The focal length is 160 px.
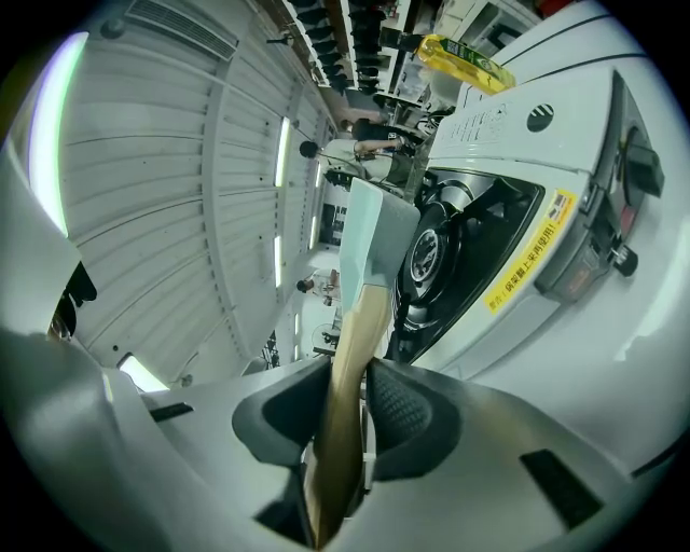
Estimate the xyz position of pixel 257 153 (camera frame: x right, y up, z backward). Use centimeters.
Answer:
(-162.8, 227.4, -227.2)

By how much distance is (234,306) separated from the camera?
2.592m

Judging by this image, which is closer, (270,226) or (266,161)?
(266,161)

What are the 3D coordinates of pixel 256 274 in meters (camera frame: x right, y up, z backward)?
(-2.121, 0.111, -3.480)

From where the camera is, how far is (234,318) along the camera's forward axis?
2.655 metres

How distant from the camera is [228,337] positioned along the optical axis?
2.756 metres

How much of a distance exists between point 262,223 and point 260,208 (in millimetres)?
360

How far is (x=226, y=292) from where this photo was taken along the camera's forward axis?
233.8cm

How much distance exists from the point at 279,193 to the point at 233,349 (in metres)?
3.780

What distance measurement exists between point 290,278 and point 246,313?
5.525 ft

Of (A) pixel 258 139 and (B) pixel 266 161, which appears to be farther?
(B) pixel 266 161

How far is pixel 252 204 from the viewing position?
2703 millimetres

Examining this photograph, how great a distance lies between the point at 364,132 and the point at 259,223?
8.924ft

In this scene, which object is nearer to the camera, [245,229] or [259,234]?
[245,229]

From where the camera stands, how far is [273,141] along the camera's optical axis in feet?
8.340

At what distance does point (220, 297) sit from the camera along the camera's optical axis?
2399mm

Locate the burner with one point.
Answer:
(437, 254)

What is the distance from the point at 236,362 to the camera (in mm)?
3123
